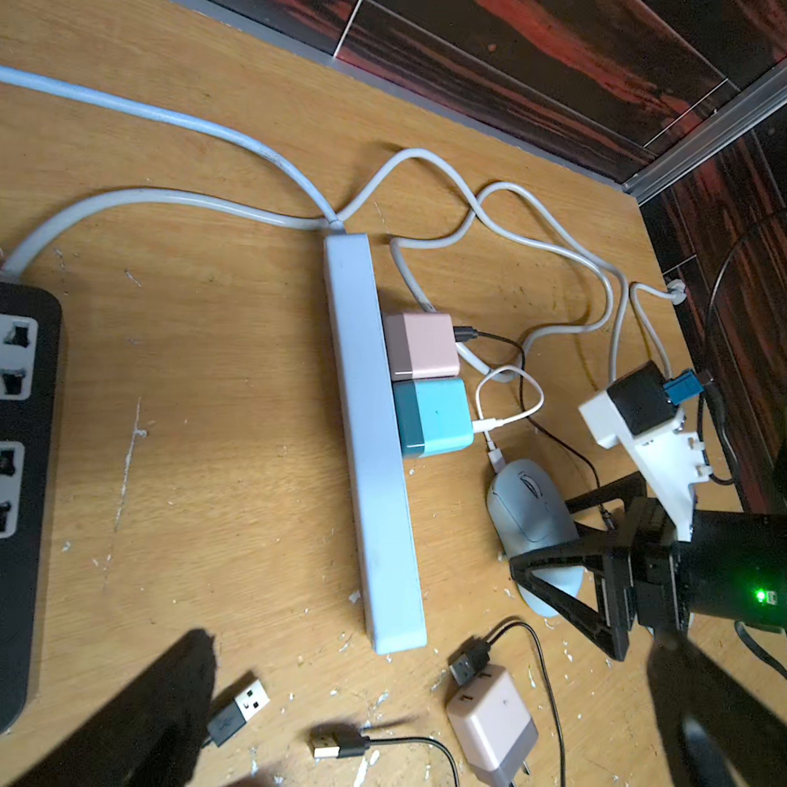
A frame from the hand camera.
The gripper's remaining advance to be level with the teal charger at column 435, row 417 is 16.0 cm.
Relative to the jaws, the side-to-side position of the pale power strip at column 375, row 443 is 2.5 cm to the left.
For the fingertips to be even with the pale power strip at column 375, row 443, the arm must advance 14.1 cm.
